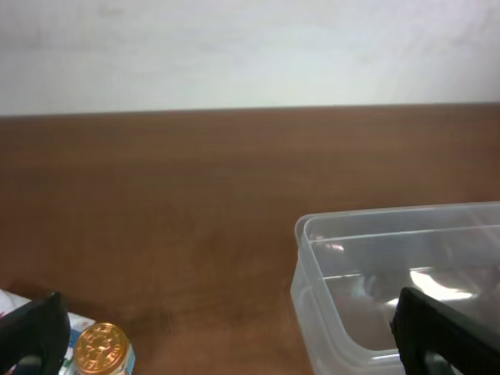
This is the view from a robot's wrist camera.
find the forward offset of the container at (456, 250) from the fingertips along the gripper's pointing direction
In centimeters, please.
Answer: Around 24.0 centimeters forward.
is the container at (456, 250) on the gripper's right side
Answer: yep
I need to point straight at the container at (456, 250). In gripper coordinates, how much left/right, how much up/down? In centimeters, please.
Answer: Go 25.1 centimeters right and 15.8 centimeters down.
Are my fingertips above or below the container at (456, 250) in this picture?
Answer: The fingertips appear below the container at (456, 250) in the picture.
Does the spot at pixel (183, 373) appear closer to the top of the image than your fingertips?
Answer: Nope.
